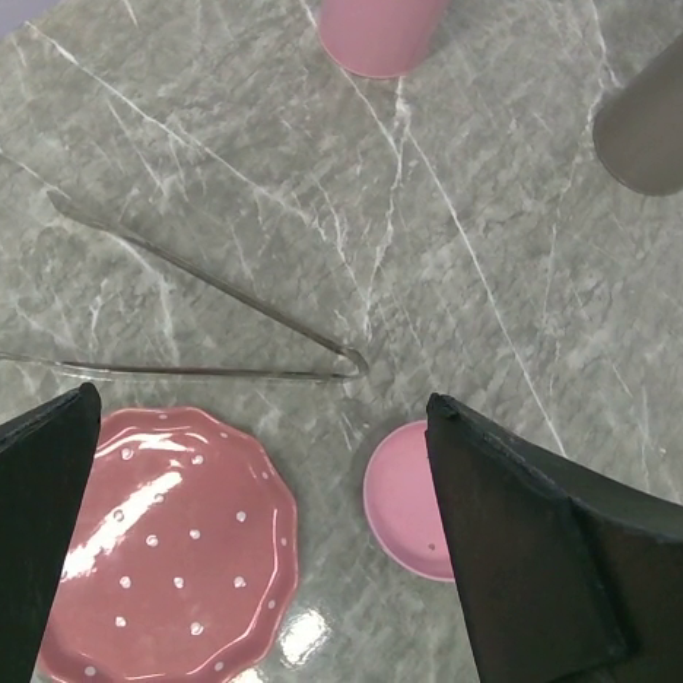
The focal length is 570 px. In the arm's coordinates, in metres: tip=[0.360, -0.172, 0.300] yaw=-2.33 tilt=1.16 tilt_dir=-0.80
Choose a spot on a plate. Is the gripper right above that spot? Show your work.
Plate: pixel (183, 552)
Where the gripper would land: (240, 463)
Offset right in the picture: about -0.038 m
Offset up in the picture: about -0.062 m
Picture right, in the arm's axes = (cos(yaw), sin(yaw)) = (cos(-2.33), sin(-2.33)) = (-0.688, -0.725)
Picture up, in the arm's axes = (-sin(yaw), cos(yaw)) = (0.725, -0.688)
Move = offset right * picture right + offset up * picture up = -0.038 * (-0.688, -0.725) + (-0.062) * (0.725, -0.688) = (-0.019, 0.070) m
Goal = tip + move = (0.360, -0.172) + (-0.019, 0.070) = (0.341, -0.102) m
Length of the move = sqrt((-0.019)^2 + 0.070^2) = 0.073 m
Lined up (within 0.02 m)? 0.073 >= 0.02, so no
